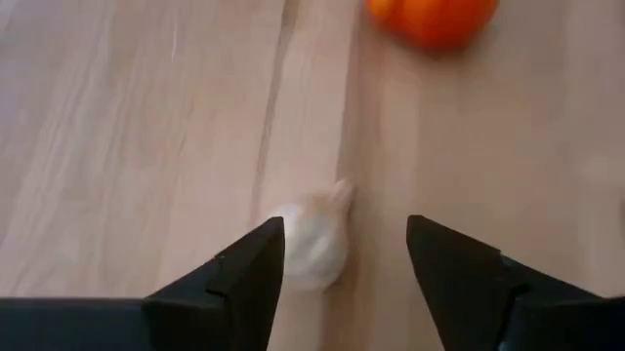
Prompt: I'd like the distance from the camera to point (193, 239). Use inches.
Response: Roughly 7.1 in.

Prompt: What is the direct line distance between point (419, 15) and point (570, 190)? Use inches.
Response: I'd say 5.3 in.

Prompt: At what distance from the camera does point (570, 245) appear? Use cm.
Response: 17.5 cm.

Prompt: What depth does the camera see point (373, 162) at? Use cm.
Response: The camera is 18.8 cm from point (373, 162).

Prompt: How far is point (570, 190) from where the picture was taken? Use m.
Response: About 0.182 m from the camera.

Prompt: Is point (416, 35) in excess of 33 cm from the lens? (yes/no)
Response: No.

